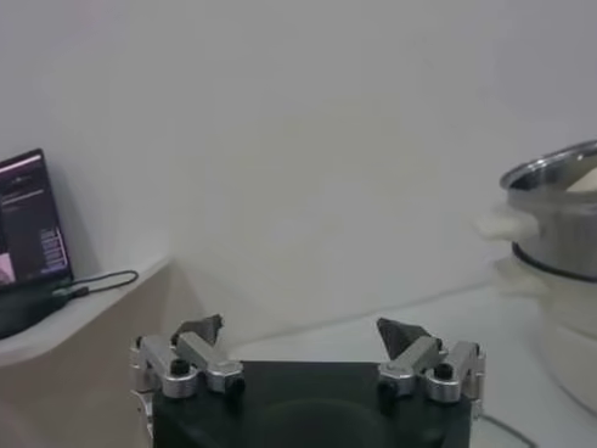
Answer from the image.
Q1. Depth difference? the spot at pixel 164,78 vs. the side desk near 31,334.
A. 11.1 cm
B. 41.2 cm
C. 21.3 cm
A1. C. 21.3 cm

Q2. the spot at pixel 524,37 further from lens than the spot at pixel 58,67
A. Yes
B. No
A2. B. No

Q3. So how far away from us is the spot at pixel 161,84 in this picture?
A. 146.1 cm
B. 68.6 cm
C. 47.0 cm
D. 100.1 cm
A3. B. 68.6 cm

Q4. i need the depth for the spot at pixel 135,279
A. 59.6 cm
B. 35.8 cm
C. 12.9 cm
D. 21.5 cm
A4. A. 59.6 cm

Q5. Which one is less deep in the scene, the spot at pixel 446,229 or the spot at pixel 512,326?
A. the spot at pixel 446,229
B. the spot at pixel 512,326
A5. B. the spot at pixel 512,326

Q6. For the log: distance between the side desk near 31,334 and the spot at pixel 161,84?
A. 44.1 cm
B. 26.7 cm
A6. A. 44.1 cm

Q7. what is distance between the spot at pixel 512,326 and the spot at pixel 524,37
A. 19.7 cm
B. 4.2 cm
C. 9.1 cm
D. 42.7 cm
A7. D. 42.7 cm

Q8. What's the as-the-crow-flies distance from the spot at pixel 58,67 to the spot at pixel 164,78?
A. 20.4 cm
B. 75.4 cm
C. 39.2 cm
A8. A. 20.4 cm

